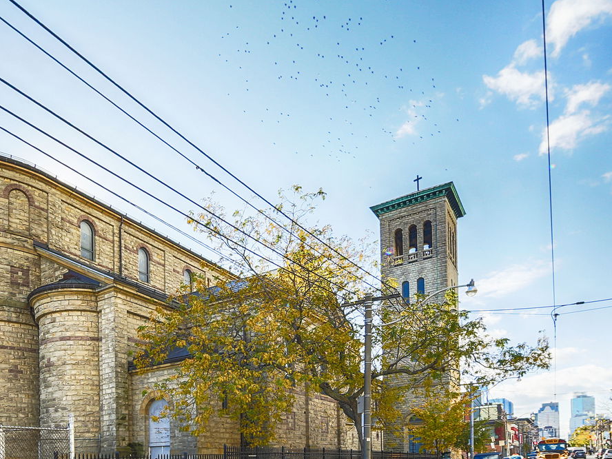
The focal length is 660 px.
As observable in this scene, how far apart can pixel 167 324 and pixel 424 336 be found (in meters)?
9.30

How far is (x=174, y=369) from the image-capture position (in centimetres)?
2663

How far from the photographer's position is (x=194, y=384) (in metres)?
21.6

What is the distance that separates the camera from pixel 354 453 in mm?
38859

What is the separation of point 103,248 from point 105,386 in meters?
10.7

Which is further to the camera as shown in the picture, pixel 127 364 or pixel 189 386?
pixel 127 364

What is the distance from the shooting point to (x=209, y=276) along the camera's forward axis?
48015 mm

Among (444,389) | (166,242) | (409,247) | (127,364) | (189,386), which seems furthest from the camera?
(409,247)

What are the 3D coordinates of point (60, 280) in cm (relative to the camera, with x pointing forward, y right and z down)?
(2998, -1166, 244)

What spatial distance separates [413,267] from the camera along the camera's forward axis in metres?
63.3

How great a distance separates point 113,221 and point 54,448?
1535 centimetres

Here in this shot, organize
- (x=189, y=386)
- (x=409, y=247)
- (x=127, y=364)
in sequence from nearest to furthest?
(x=189, y=386)
(x=127, y=364)
(x=409, y=247)

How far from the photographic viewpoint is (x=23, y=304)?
29.1 m

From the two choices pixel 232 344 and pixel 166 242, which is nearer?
pixel 232 344

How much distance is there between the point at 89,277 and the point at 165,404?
7.38 meters

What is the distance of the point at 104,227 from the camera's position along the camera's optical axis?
120 feet

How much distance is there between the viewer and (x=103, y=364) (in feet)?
91.6

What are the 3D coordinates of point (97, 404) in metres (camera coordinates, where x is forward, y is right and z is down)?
(27.71, -9.14, 7.71)

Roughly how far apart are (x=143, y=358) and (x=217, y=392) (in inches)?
242

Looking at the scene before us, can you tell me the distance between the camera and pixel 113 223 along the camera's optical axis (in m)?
37.3

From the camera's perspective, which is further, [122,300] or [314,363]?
[122,300]

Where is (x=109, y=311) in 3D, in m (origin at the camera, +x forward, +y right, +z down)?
(28.01, -8.67, 3.63)

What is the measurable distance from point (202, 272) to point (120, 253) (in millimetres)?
7994
